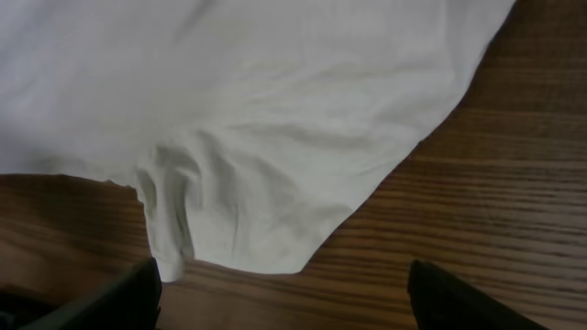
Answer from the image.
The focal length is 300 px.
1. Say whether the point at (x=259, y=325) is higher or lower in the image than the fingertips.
lower
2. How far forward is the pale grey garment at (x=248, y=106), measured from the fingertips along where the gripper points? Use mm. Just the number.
121
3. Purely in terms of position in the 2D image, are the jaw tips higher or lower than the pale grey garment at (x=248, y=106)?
lower
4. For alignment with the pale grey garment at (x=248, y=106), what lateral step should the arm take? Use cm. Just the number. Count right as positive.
-2.9
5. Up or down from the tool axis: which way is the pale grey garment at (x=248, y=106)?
up
